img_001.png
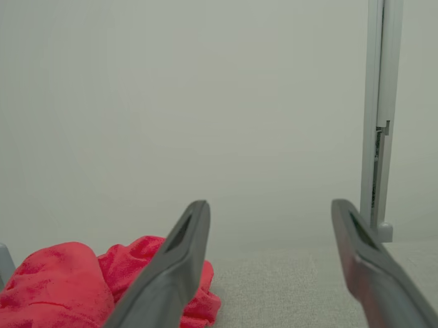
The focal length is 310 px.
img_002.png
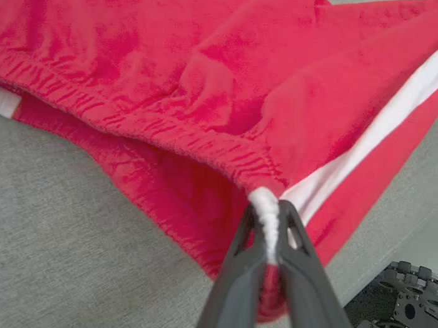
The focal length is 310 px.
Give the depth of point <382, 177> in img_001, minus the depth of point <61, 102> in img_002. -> 0.509 m
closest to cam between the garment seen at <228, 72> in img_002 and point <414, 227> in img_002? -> the garment seen at <228, 72> in img_002
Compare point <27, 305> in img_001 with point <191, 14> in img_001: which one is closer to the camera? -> point <27, 305> in img_001
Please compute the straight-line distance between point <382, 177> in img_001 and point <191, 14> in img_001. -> 0.558 m
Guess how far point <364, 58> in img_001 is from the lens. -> 0.630 m
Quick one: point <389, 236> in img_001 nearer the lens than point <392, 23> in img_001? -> no
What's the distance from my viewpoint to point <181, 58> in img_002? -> 0.207 m
